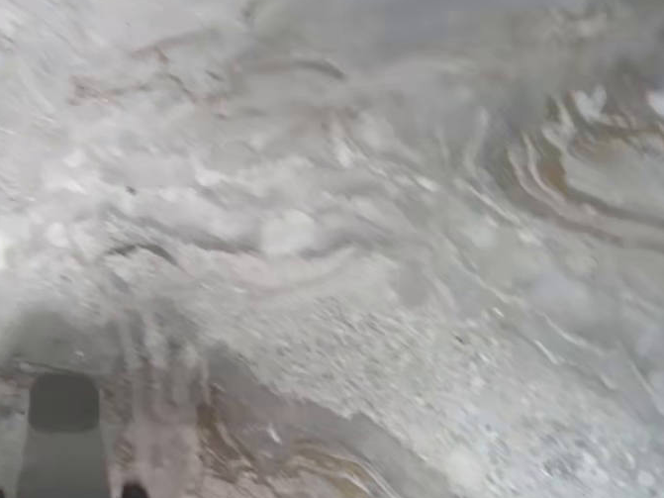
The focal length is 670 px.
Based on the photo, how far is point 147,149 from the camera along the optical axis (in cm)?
30.5

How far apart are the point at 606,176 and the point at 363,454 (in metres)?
0.119

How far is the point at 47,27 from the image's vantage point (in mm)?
326

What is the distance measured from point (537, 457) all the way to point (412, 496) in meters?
0.042

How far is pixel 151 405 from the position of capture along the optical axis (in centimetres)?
30.6

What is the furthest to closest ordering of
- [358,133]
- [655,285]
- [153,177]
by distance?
[153,177]
[358,133]
[655,285]

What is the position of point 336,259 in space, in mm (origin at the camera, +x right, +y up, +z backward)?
(0, -3, -278)

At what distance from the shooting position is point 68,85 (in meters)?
0.321

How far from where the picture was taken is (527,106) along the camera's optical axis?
0.256 metres

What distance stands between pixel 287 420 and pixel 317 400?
0.050 ft

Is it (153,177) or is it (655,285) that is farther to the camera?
(153,177)

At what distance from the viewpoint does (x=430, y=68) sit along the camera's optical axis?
0.265 m

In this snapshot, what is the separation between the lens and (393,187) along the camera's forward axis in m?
0.270

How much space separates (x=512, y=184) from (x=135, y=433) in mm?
183

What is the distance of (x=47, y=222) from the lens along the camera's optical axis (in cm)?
32.7

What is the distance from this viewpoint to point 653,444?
0.250 m

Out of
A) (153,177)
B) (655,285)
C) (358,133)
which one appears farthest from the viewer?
(153,177)

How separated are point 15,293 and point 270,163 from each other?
0.160 meters

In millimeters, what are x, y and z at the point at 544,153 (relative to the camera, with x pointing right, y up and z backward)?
(63, 31, -255)

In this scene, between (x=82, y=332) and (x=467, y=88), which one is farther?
(x=82, y=332)

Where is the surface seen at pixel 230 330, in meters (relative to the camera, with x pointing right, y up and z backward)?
(-0.043, -0.032, -0.293)

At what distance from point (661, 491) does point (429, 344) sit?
67mm
